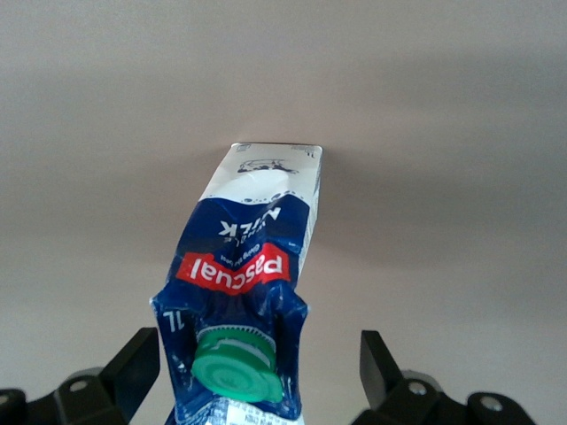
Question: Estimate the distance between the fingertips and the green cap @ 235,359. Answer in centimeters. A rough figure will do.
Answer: roughly 5cm

